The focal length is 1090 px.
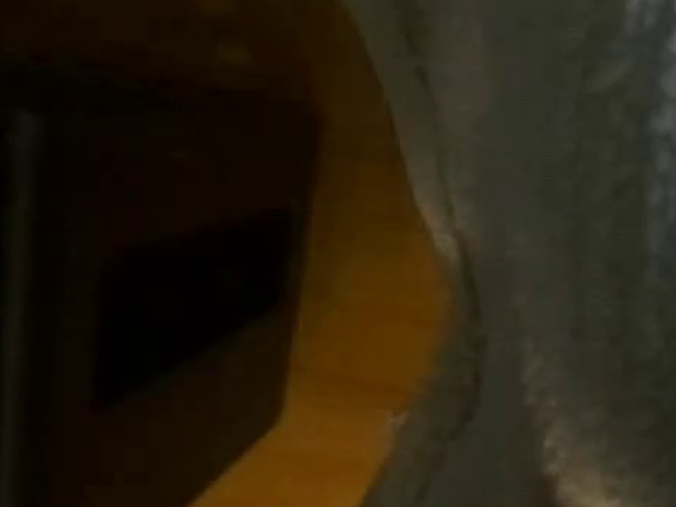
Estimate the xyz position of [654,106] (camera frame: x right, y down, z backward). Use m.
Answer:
(0.035, -0.016, -0.119)

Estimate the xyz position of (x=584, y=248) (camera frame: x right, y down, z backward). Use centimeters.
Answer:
(2.8, -0.1, -12.4)

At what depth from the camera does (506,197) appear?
0.419 ft

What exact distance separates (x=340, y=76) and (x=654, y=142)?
0.154m

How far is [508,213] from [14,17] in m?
0.193

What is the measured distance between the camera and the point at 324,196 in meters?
0.272

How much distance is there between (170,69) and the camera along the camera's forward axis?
276 mm

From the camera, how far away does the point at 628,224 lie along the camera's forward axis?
4.78 inches

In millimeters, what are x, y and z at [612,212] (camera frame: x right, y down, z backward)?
(31, -5, -122)

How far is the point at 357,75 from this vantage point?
0.871 ft

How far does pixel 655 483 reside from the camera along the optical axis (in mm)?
123

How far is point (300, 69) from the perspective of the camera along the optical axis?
0.883 feet

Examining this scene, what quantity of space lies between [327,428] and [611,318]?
164 millimetres

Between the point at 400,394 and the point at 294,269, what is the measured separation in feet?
0.136

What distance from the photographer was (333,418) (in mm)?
279

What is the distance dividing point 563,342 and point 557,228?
0.044 ft

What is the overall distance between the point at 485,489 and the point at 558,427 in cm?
1.3

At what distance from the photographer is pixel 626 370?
0.405 feet
